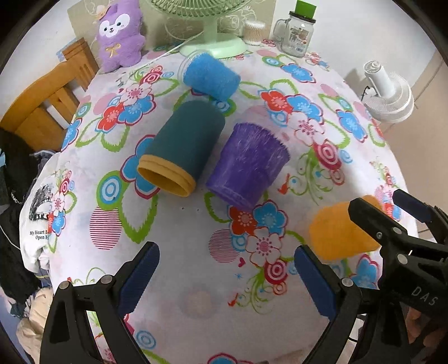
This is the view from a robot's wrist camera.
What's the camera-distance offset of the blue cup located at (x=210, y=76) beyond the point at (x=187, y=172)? Roughly 5.1cm.
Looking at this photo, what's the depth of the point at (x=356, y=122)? Roughly 26.4cm.
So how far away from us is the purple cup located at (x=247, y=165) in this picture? Roughly 15.0cm.
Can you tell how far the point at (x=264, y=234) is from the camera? Roughly 18.9cm.
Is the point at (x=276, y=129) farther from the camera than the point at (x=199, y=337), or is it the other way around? The point at (x=276, y=129).
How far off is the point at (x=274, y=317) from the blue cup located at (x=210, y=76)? Roughly 33.2cm.
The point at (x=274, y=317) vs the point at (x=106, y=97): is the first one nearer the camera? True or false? True.
